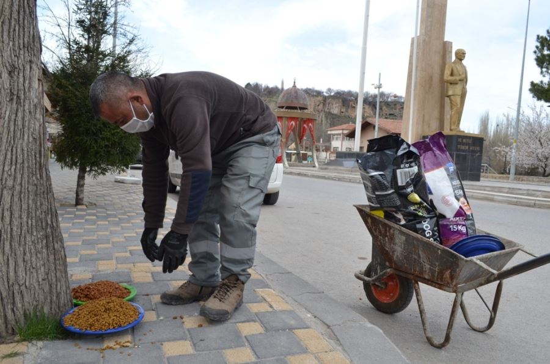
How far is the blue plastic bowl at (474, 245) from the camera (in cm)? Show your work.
Edge pixels: (452, 250), (500, 240)
Real size: about 28.4 cm
Size in pixels = sqrt((500 - 452)^2 + (250 - 240)^2) = 49 px
Focal length: about 450 px
Distance = focal length * real size / size in pixels = 450 * 28.4 / 49 = 260.8 cm
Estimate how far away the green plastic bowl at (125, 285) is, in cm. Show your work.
Edge pixels: (73, 299), (136, 293)
Real size: about 38.7 cm
Size in pixels = sqrt((136 - 73)^2 + (299 - 293)^2) = 63 px
Distance = focal length * real size / size in pixels = 450 * 38.7 / 63 = 276.4 cm
